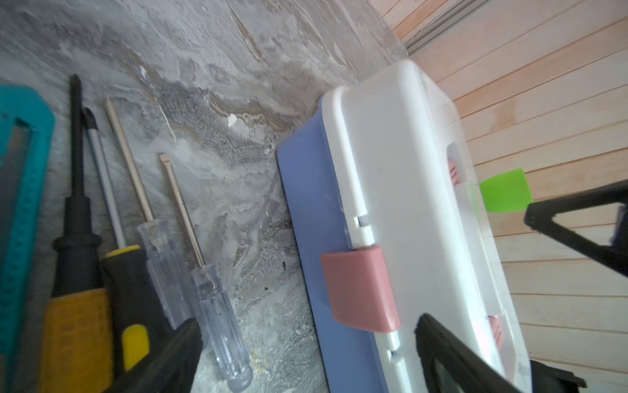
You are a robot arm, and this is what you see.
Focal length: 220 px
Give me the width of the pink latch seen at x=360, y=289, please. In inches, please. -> roughly 1.8 inches
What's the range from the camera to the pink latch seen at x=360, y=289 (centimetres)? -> roughly 14.2 centimetres
